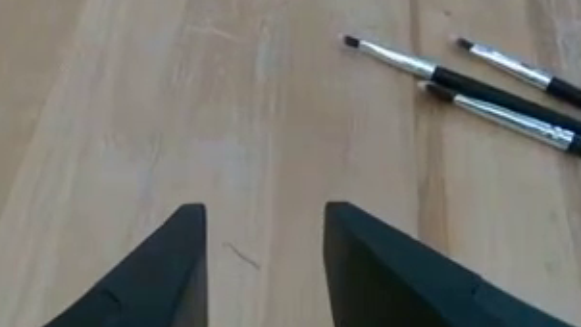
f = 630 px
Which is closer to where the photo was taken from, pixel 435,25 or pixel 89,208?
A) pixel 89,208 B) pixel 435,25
A
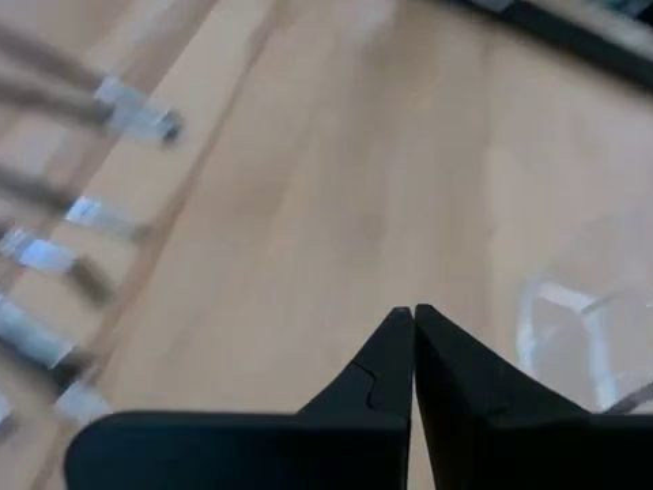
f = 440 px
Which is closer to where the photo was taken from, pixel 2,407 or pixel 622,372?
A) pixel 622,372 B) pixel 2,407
B
